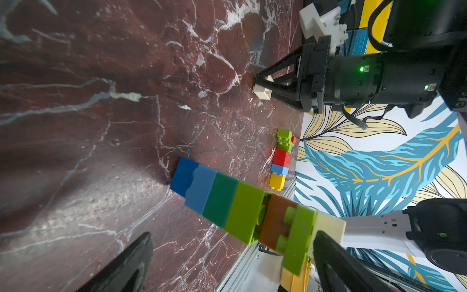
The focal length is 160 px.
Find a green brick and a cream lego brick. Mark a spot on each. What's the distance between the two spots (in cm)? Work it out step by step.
Green brick: pixel (222, 190), depth ≈ 11.5 cm
Cream lego brick: pixel (263, 92), depth ≈ 27.8 cm
Offset across the image ≈ 12.8 cm
Depth offset = 27.8 - 11.5 = 16.3 cm
Straight-line distance = √(offset across the image² + depth offset²) = √(12.8² + 16.3²) = 20.7 cm
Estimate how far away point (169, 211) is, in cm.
17.0
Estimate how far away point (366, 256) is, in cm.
71.7
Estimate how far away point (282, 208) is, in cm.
10.0
